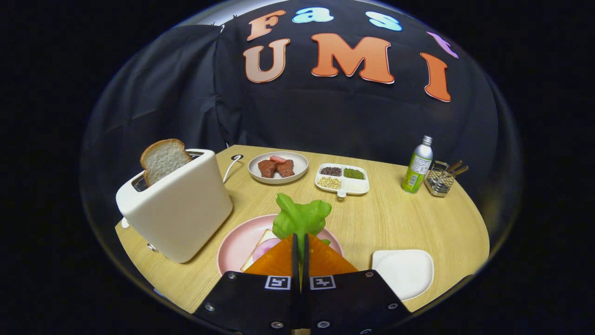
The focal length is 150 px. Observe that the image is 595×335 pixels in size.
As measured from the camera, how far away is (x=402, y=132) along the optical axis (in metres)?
0.573

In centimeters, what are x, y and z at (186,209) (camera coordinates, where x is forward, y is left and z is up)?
(18.8, 18.7, -6.7)

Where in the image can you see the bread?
(267, 235)

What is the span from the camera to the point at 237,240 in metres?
0.244

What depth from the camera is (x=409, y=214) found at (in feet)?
1.063

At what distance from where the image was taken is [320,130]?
0.724 meters

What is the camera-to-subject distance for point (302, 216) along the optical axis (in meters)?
0.151

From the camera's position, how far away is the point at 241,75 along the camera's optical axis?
2.261 feet

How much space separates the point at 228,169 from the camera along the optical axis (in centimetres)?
47.4

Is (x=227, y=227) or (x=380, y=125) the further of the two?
(x=380, y=125)

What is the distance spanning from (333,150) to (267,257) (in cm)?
71.6

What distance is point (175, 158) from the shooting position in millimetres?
187

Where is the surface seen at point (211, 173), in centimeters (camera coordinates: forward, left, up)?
(24.4, 16.4, 0.1)

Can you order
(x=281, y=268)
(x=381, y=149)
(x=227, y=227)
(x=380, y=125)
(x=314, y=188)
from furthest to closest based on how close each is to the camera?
1. (x=381, y=149)
2. (x=380, y=125)
3. (x=314, y=188)
4. (x=227, y=227)
5. (x=281, y=268)

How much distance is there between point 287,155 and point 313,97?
355 mm

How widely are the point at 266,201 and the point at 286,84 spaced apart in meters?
0.653

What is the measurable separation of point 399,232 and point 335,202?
7.55 inches

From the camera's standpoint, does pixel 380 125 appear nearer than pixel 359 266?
No
